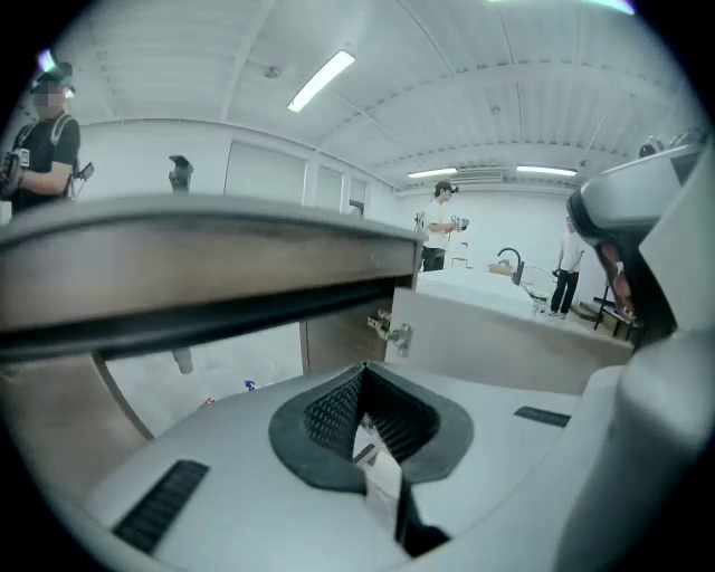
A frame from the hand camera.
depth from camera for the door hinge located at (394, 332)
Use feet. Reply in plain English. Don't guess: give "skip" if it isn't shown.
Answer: In this image, the depth of the door hinge located at (394, 332) is roughly 1.0 ft.
